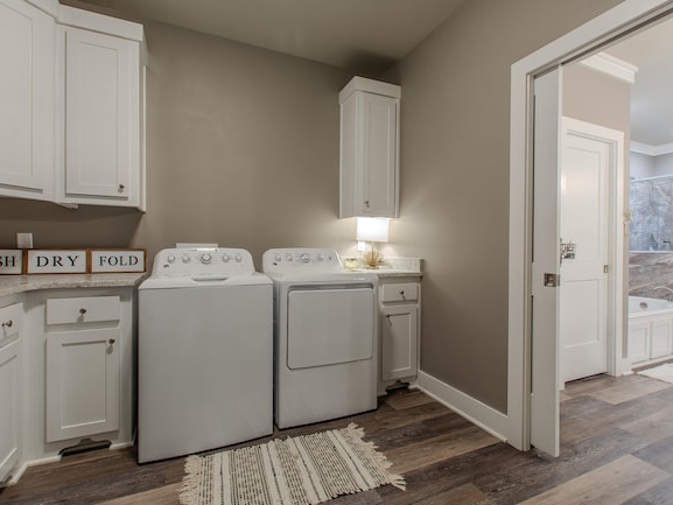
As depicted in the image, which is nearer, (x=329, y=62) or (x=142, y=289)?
(x=142, y=289)

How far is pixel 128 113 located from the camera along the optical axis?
6.51 feet

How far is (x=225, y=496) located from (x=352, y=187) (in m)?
2.20

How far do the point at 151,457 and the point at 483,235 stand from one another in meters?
2.20

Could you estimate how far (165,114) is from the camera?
2.34 metres

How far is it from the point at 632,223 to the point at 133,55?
611cm

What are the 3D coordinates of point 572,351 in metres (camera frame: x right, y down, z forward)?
(1.95, 0.82, 2.69)

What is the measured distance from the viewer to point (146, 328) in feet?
5.21

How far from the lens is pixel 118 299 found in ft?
5.54

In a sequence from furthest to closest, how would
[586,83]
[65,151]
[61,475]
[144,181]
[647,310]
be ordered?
[647,310]
[586,83]
[144,181]
[65,151]
[61,475]

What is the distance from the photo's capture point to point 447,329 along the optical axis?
229 cm

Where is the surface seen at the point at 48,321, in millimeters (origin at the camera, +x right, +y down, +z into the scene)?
(-1429, 341, 1569)

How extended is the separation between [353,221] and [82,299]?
209cm

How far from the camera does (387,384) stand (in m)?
2.43

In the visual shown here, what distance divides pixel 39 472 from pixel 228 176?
2.02 meters

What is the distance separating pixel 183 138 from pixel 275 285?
1.37 m

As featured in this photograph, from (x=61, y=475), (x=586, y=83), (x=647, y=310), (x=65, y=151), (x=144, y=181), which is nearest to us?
(x=61, y=475)

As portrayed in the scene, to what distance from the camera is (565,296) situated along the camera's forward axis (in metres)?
2.66

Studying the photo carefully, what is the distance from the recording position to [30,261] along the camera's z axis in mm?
1936

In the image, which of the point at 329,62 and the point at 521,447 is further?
the point at 329,62

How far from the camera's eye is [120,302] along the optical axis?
5.58ft

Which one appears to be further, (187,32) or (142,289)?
(187,32)

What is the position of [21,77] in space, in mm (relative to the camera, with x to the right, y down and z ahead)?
(-1684, -935, 1688)
